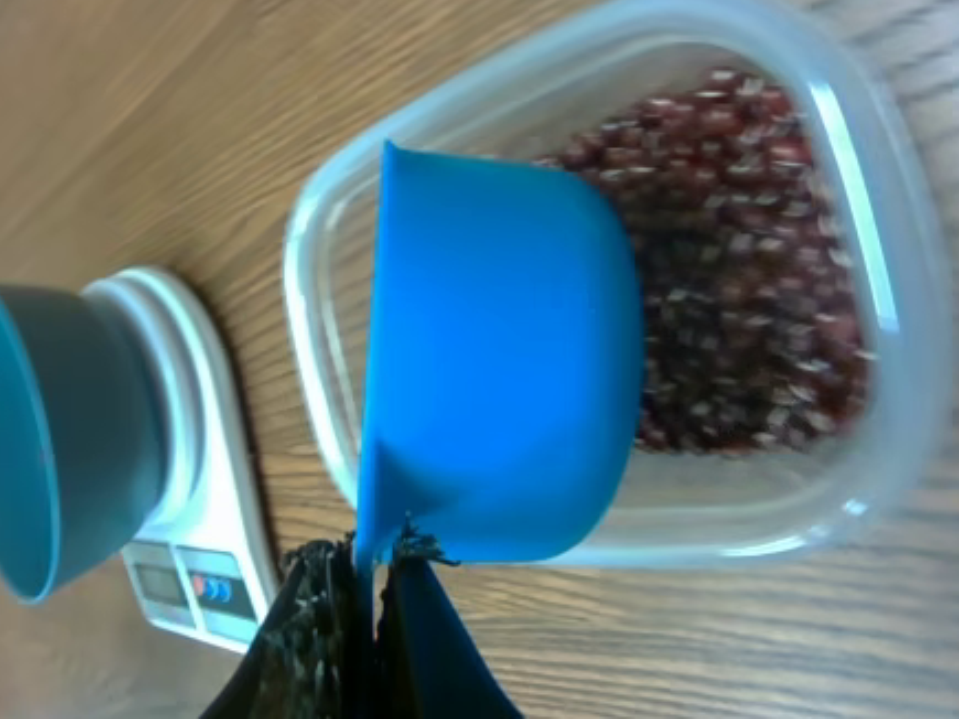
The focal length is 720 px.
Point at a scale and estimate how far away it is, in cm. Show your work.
Location: (199, 561)
Endpoints: (133, 267), (218, 644)
Size in the image = √((218 − 133)² + (644 − 267)²) = 386 px
Actual size ≈ 21.9 cm
Depth = focal length × actual size ÷ size in the image = 720 × 21.9 ÷ 386 = 40.8 cm
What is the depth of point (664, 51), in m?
0.148
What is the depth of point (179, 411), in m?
0.360
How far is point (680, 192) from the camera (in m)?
0.175
